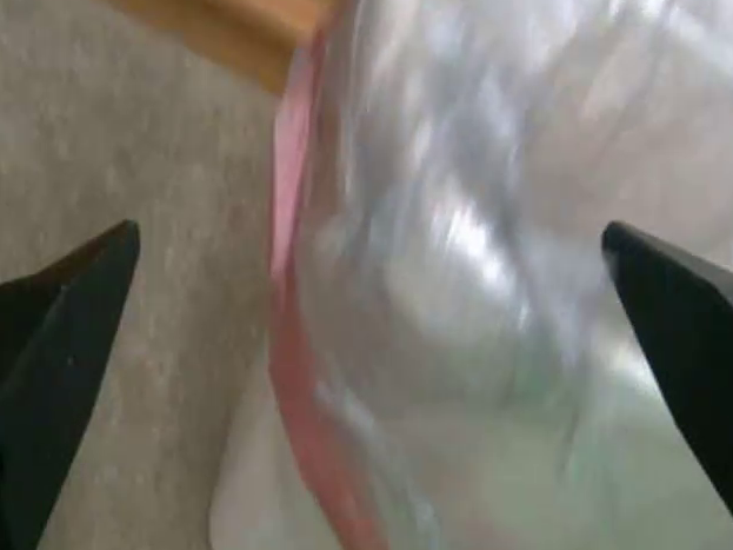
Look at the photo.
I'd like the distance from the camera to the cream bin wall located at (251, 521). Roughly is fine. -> ~35 centimetres
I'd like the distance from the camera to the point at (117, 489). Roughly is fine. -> ~35 centimetres
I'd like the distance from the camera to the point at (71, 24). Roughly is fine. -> ~45 centimetres
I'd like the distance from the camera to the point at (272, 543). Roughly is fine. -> ~35 centimetres
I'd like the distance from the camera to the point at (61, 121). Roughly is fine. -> ~42 centimetres
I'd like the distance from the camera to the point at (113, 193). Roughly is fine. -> ~42 centimetres
